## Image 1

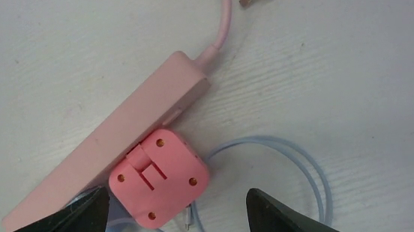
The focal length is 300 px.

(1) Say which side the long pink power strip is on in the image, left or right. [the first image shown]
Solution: Left
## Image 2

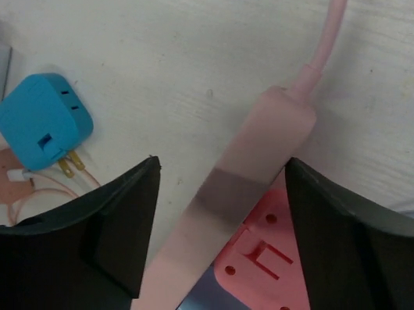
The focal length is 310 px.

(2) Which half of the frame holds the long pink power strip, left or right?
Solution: Right
